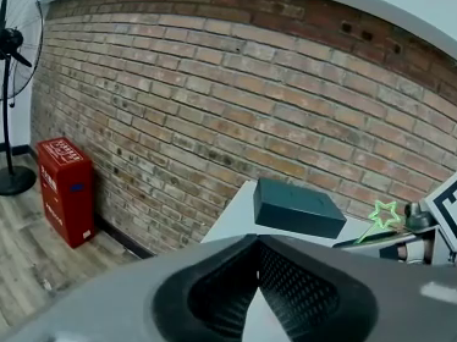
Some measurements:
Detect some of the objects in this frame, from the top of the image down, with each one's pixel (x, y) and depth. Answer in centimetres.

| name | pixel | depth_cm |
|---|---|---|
| dark green box | [277, 204] | 43.0 |
| white table | [237, 219] | 43.9 |

